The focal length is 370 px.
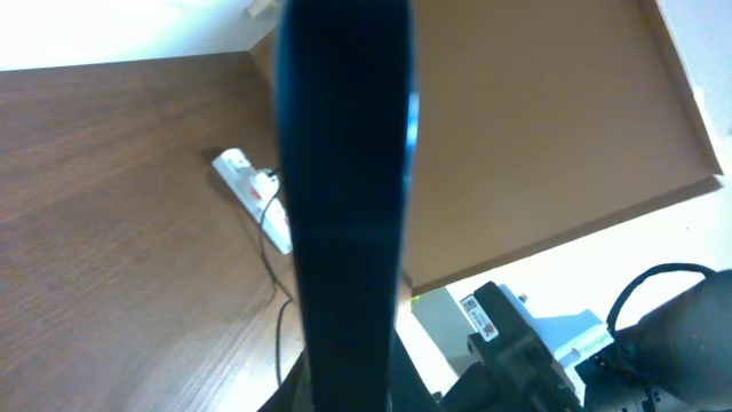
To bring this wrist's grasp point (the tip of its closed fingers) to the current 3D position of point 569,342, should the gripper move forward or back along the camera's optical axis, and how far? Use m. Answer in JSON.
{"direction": "forward", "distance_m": 0.082}

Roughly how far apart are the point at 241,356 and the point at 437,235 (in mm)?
669

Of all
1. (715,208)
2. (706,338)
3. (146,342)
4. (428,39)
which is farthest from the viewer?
(715,208)

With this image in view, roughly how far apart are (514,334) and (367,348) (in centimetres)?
15.6

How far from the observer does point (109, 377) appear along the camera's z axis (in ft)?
1.15

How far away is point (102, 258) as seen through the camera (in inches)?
15.70

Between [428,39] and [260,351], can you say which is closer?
[260,351]

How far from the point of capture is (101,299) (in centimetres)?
37.9

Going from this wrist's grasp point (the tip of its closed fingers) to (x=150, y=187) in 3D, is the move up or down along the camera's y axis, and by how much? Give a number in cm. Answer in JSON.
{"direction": "up", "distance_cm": 6.0}

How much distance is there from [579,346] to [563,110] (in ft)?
2.63

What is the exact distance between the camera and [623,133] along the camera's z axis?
0.83 m

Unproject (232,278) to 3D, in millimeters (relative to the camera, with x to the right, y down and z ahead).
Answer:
(-195, 105, 539)

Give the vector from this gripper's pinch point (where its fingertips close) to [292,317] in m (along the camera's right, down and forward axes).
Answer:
(-0.121, 0.147, 0.510)

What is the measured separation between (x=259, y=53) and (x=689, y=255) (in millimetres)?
2803

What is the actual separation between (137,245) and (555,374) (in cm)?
45.1

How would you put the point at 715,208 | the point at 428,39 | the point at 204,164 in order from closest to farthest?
the point at 204,164 → the point at 428,39 → the point at 715,208

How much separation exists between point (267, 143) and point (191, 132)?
0.20 m

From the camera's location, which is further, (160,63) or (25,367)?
(160,63)

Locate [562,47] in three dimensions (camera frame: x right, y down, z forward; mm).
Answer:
(424, -345, 799)

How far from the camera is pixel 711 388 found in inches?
6.70

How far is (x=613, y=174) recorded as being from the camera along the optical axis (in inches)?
34.15

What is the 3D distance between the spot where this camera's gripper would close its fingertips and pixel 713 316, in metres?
0.18

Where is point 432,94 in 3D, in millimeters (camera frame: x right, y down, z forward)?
(159, -269, 890)

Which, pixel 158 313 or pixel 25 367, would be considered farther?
pixel 158 313

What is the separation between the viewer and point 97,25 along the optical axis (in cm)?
44.4

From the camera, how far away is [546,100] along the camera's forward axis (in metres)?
0.84

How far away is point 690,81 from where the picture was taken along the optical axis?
2.467ft
